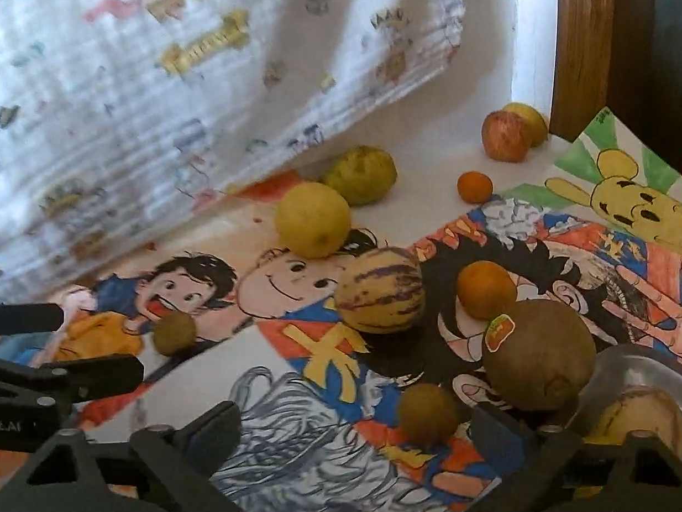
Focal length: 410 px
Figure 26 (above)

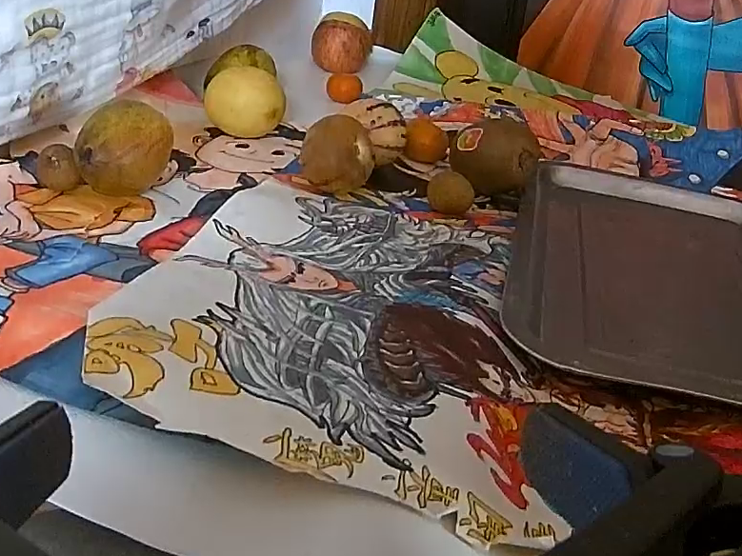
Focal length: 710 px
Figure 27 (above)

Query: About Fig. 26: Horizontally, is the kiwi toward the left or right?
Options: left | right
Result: right
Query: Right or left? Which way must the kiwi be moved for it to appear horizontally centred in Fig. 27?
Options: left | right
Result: left
